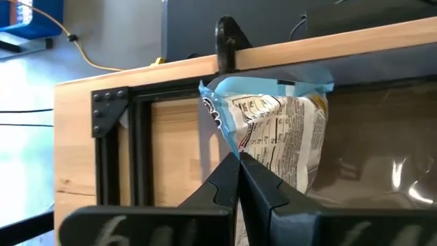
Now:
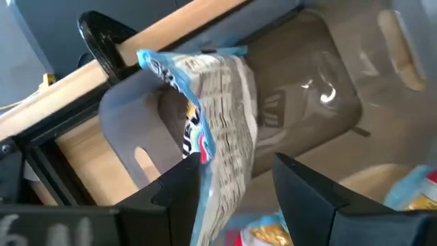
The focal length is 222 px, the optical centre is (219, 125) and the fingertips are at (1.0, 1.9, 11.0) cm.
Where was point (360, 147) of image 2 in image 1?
out of view
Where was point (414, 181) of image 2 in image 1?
out of view
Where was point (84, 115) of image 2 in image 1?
[184, 93]
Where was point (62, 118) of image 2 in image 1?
[167, 89]
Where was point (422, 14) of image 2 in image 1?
out of view
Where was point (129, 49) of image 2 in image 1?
[243, 56]
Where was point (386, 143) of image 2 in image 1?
out of view
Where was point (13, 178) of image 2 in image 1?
[113, 116]
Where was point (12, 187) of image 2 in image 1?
[109, 123]
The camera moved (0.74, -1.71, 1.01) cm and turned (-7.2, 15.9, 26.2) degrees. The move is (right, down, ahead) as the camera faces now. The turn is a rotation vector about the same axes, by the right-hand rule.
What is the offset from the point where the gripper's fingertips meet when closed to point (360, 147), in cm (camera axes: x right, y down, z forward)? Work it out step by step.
Match in image 1: out of view, so can't triangulate
Estimated depth ≈ 21.7 cm
Right of the camera ≈ 13.9 cm
Down from the camera ≈ 2.3 cm
From the fingertips = (right, down, depth) - fingertips = (13.9, 2.3, 21.7) - (1.0, 1.9, 11.0) = (12.9, 0.4, 10.7) cm
Would the fingertips close on that exact spot? no
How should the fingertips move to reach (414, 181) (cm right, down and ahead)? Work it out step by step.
Match in image 1: out of view, so can't triangulate
Estimated depth ≈ 20.1 cm
Right of the camera ≈ 17.9 cm
Down from the camera ≈ 5.2 cm
From the fingertips = (right, down, depth) - fingertips = (17.9, 5.2, 20.1) - (1.0, 1.9, 11.0) = (16.9, 3.3, 9.1) cm
Would the fingertips close on that exact spot? no
